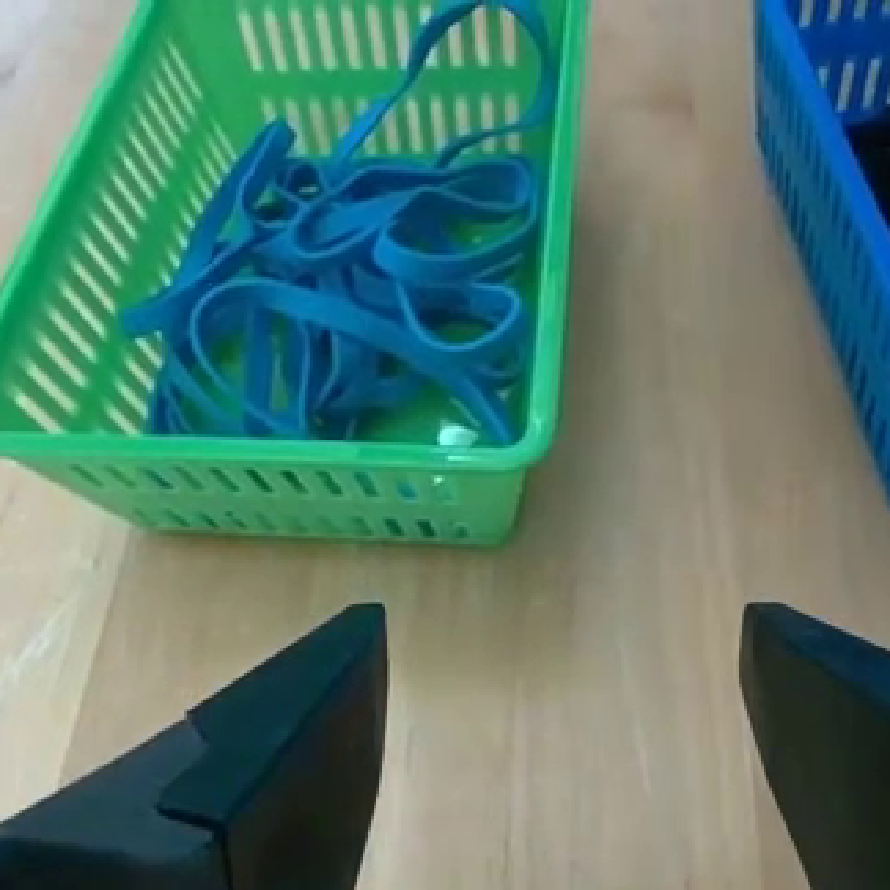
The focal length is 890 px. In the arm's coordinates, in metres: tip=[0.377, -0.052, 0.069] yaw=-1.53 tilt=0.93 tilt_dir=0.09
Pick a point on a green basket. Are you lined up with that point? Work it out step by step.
Green basket: at (229, 64)
Where the gripper would land, going straight down: (563, 813)
Gap right in the picture ~ -0.081 m
Gap up in the picture ~ 0.189 m
Picture right, in the arm's axes = (cos(yaw), sin(yaw)) = (cos(-1.53), sin(-1.53)) = (0.041, -0.999)
Picture up, in the arm's axes = (-sin(yaw), cos(yaw)) = (0.999, 0.041)
Move = gap right * picture right + gap up * picture up = -0.081 * (0.041, -0.999) + 0.189 * (0.999, 0.041) = (0.185, 0.089) m
Goal = tip + move = (0.377, -0.052) + (0.185, 0.089) = (0.562, 0.037) m
Distance to move = sqrt(0.185**2 + 0.089**2) = 0.205 m
Lined up (within 0.02 m)? 0.205 >= 0.02, so no
